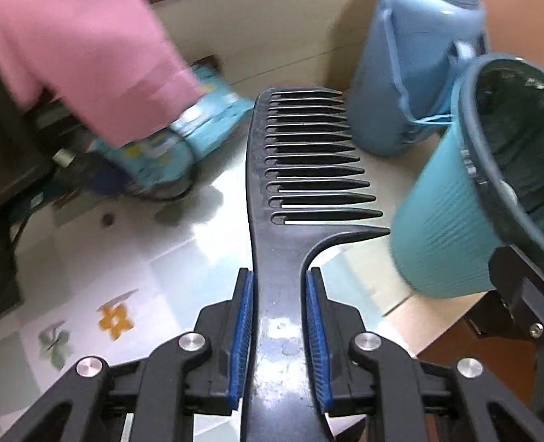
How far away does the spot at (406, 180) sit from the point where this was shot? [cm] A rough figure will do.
57
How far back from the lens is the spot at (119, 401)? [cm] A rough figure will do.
7
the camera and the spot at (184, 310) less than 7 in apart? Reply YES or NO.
NO
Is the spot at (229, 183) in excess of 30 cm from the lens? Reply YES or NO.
YES
